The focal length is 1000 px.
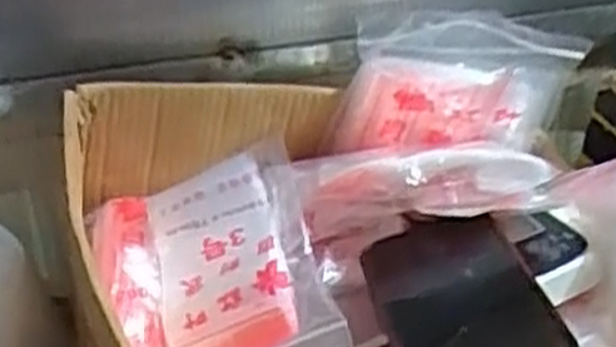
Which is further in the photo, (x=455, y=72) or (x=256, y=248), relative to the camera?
(x=455, y=72)

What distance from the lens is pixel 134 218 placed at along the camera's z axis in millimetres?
631

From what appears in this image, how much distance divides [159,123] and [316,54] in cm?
11.6

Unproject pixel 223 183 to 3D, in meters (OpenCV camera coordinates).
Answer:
(-0.052, 0.006, 0.608)

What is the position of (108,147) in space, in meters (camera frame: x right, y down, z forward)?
(-0.133, -0.018, 0.665)

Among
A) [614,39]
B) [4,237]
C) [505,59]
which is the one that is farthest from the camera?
[614,39]

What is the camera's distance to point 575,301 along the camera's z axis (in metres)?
0.565

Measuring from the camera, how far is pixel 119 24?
2.028 ft

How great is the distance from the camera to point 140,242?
24.57 inches

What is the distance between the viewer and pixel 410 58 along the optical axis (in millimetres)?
639

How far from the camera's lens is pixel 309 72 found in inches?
27.41

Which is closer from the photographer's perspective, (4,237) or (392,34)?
(4,237)

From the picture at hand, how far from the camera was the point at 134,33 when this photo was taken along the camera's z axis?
63.2cm

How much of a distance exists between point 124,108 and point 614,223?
311 millimetres

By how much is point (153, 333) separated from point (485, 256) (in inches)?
7.86

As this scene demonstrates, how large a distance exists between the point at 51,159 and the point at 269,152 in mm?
144

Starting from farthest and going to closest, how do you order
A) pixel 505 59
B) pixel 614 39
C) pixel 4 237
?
pixel 614 39 > pixel 505 59 > pixel 4 237

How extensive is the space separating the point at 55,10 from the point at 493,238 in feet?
0.951

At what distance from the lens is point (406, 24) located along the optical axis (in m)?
0.636

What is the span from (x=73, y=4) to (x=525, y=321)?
32.2 cm

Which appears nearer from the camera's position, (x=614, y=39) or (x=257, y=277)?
(x=257, y=277)

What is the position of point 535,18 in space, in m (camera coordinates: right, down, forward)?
(0.153, -0.104, 0.677)

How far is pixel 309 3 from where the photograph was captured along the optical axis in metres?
0.641
